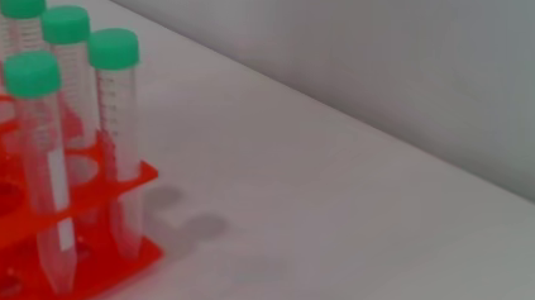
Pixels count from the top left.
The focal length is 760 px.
For the green cap at [110, 46], the width is 2 centimeters.
